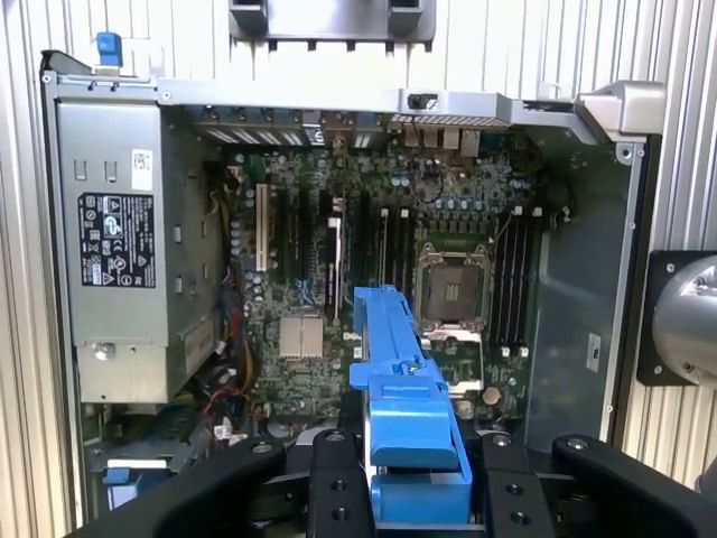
I need to know: is pixel (x=189, y=377) nearer the camera than the green motherboard located at (x=370, y=258) is? (yes/no)
yes
I need to know: is pixel (x=393, y=466) nearer the camera than the boxy grey power supply located at (x=124, y=235) is? (yes/no)
yes
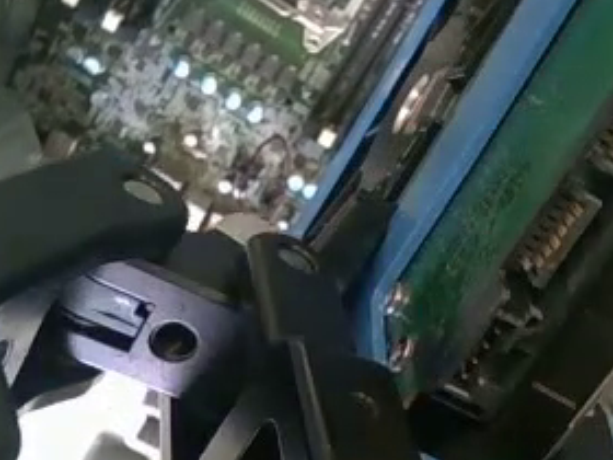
I need to know: is the disk located at (x=568, y=154) nearer the camera than pixel (x=51, y=73) is? (yes/no)
yes
